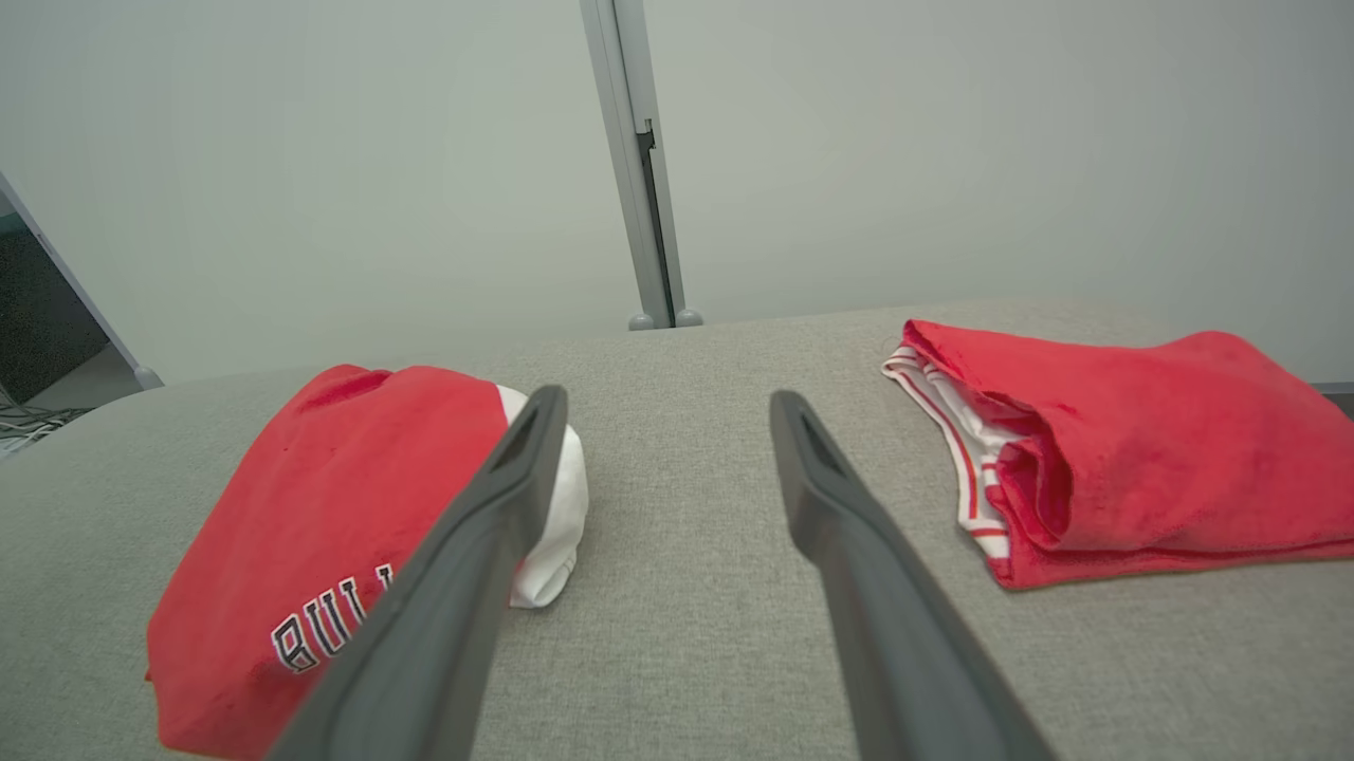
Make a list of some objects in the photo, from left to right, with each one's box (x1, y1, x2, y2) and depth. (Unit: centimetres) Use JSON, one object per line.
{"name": "red folded jersey", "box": [147, 366, 587, 759], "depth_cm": 19.3}
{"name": "red folded jersey", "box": [883, 320, 1354, 589], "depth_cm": 20.8}

